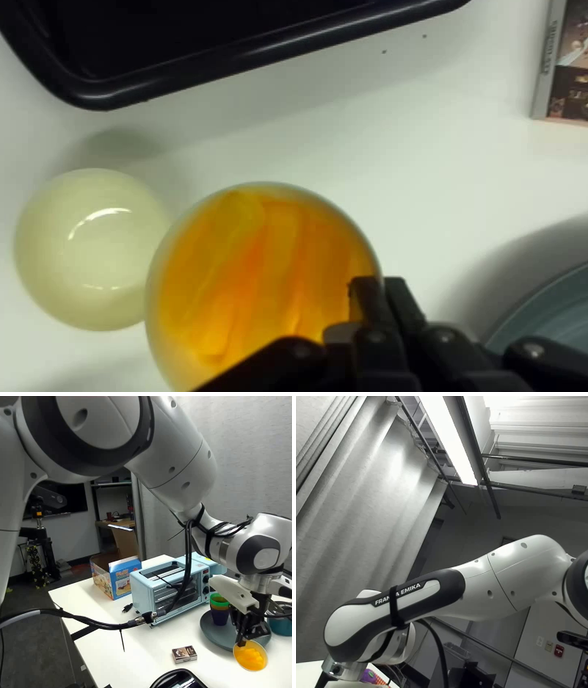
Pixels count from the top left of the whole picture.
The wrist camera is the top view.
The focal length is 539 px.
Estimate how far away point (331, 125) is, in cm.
30.2
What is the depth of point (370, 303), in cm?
14.8
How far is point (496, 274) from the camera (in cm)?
32.6
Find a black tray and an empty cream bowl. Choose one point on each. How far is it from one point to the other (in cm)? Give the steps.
Black tray: at (245, 63), depth ≈ 26.0 cm
Empty cream bowl: at (96, 251), depth ≈ 28.5 cm
Offset in the image plane ≈ 12.1 cm
Depth offset = 28.5 - 26.0 = 2.5 cm
Total distance = √(offset in the image plane² + depth offset²) = √(12.1² + 2.5²) = 12.4 cm
